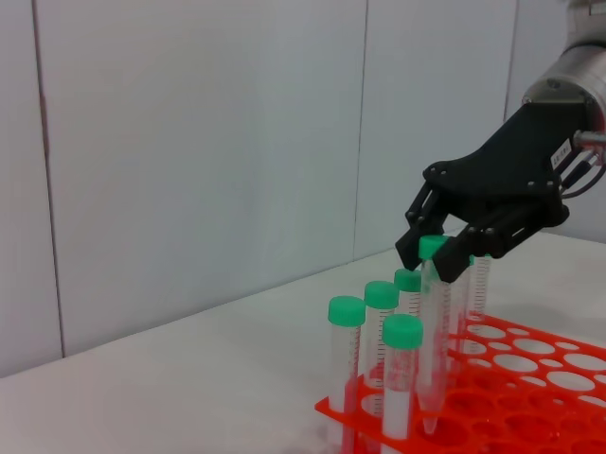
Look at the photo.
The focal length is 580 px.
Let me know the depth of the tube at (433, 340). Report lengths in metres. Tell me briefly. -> Approximately 0.340 m.
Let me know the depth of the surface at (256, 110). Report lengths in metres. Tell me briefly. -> Approximately 0.612 m.
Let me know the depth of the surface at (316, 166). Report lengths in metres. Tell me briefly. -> Approximately 0.696 m.
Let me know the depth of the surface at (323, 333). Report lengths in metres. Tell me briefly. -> Approximately 0.564 m.
